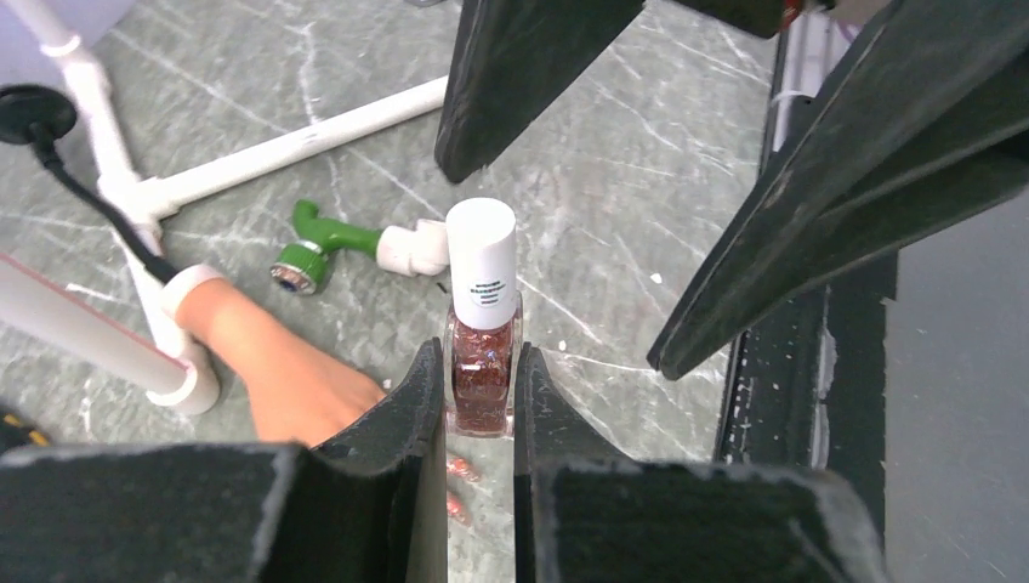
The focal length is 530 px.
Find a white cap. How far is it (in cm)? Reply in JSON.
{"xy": [481, 218], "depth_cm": 11.7}
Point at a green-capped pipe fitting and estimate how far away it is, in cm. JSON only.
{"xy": [327, 236], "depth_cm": 43.9}
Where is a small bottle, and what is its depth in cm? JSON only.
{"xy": [483, 318], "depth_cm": 12.6}
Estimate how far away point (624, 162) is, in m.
0.516
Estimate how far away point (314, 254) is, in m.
0.423
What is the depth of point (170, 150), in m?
0.499
